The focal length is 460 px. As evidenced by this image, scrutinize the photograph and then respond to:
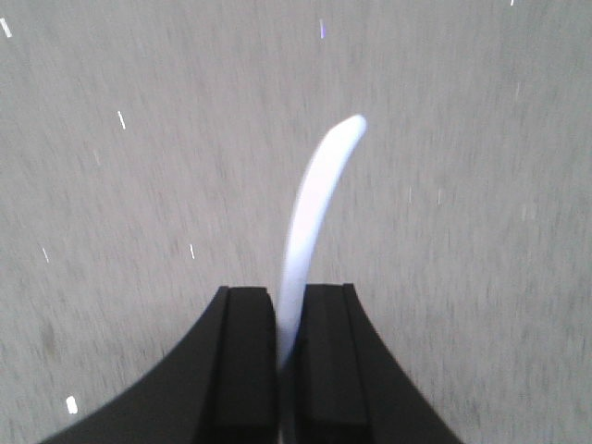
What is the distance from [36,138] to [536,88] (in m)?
0.482

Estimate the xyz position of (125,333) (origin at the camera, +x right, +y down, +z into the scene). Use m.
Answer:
(-0.120, 0.098, 0.345)

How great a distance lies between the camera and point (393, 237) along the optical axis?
369 millimetres

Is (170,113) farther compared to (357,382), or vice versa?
(170,113)

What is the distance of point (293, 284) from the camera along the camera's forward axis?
0.102m

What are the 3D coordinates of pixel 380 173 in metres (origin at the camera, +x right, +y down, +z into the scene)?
(0.083, -0.025, 0.401)

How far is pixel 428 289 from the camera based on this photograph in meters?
0.345

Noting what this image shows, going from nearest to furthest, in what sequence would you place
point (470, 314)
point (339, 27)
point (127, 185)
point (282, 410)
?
point (282, 410), point (470, 314), point (127, 185), point (339, 27)

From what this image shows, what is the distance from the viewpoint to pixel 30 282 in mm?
371

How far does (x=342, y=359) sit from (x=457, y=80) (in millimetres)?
424

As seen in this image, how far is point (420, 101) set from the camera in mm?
439

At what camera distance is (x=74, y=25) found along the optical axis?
0.534 m

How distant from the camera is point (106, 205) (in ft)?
1.323

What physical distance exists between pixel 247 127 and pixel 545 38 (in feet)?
1.035

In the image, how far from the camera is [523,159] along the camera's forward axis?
0.396 metres

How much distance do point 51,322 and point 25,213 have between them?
0.109m

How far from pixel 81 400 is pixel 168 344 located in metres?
0.068

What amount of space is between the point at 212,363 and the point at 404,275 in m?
0.294

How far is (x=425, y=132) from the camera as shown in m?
0.419

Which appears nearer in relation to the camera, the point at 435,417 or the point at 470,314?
the point at 435,417

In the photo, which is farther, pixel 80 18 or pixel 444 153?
pixel 80 18

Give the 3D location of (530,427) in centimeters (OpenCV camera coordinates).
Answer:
(15.6, 14.4, 29.4)

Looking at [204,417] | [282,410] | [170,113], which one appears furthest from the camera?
[170,113]
